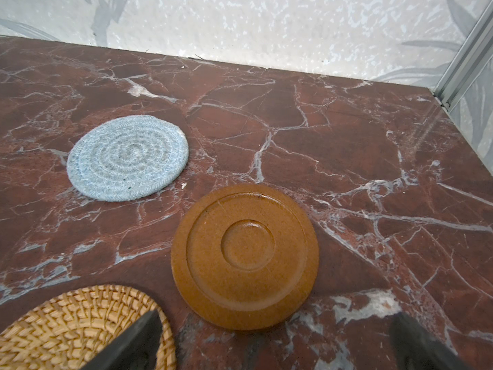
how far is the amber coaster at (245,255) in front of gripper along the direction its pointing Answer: ~7.1 cm.
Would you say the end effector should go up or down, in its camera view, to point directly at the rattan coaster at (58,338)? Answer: Down.
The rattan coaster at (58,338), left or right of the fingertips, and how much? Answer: Left by 12.2 cm.
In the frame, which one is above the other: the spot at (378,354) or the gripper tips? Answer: The gripper tips.
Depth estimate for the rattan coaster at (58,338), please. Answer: ~13.4 cm.
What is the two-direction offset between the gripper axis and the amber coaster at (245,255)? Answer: Left by 1.7 cm / down by 3.0 cm.
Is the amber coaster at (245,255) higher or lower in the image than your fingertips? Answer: Higher.
